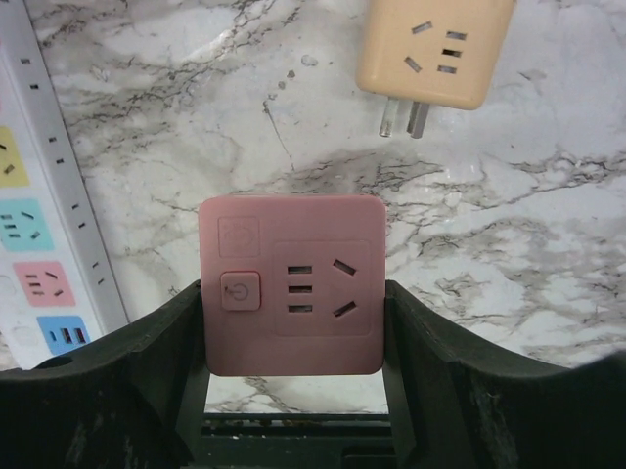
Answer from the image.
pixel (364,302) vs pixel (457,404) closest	Pixel (457,404).
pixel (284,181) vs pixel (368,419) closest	Pixel (284,181).
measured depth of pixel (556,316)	27.0 centimeters.
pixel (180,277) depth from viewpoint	27.8 centimeters.
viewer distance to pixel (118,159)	24.3 centimeters.
